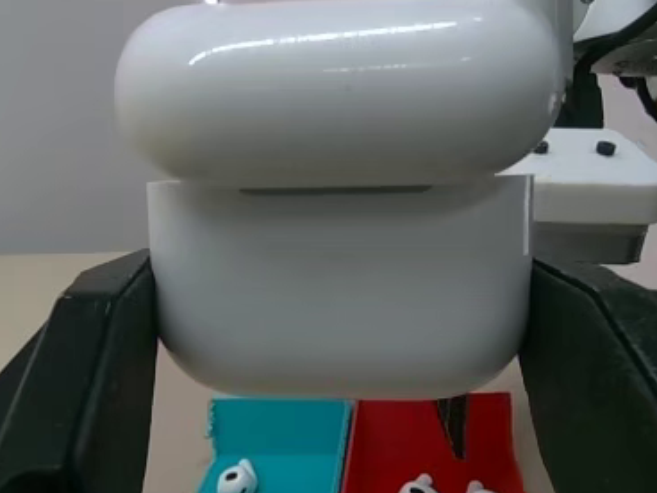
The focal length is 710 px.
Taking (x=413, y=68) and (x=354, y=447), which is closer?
(x=413, y=68)

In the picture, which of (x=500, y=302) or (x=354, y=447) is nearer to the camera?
(x=500, y=302)

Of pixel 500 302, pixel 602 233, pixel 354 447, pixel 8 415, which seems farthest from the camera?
pixel 354 447

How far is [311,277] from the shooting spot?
89 mm

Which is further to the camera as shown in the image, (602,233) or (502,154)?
(602,233)

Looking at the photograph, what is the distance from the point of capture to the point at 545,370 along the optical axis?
9.1 cm

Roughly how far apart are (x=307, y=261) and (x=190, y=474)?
0.938ft

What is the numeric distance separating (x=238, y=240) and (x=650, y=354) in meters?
0.047

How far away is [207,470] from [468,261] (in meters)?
0.286

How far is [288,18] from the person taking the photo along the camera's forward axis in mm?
75

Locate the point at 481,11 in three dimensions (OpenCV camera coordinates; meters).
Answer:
(0.015, -0.024, 0.074)

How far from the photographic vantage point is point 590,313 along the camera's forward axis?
79 mm

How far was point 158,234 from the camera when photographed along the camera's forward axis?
3.59 inches

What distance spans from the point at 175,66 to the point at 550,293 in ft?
0.172

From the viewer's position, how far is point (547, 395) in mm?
91

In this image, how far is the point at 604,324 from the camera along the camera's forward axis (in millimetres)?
76

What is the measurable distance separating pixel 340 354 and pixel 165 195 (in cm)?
3.0

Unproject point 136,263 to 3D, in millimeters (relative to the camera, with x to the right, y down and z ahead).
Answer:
(-26, 2, 94)

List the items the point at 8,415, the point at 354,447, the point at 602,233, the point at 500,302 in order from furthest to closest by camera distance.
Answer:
the point at 354,447
the point at 602,233
the point at 500,302
the point at 8,415

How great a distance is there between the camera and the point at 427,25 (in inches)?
2.89

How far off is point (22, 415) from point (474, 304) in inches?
2.09

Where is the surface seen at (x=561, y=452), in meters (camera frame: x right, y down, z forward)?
(0.027, 0.024, 0.085)

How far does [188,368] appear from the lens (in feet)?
0.310
